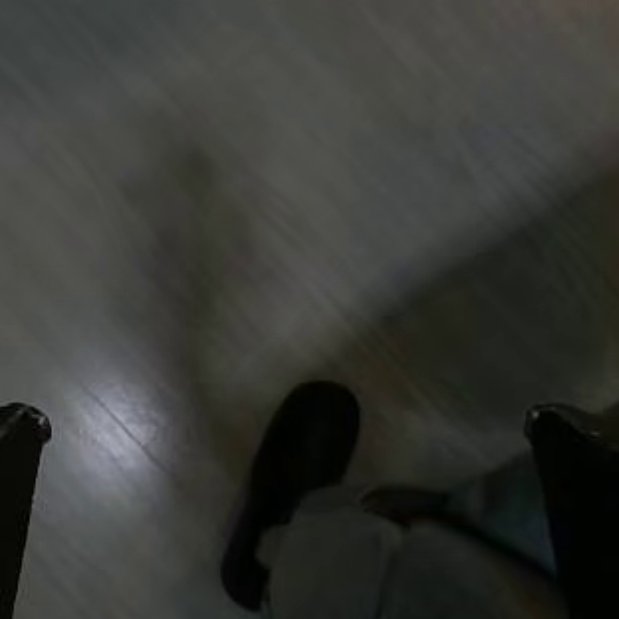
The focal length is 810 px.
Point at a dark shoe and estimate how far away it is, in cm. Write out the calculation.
Pixel: (312, 431)
Edges: (232, 597), (338, 386)
Apparent size = sqrt((338 - 232)^2 + (597 - 386)^2) = 236 px
True size: about 17.3 cm
Distance from the camera = focal length * true size / apparent size = 810 * 17.3 / 236 = 59.4 cm
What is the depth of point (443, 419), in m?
0.62
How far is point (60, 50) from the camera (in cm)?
60.7
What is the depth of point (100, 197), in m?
0.60
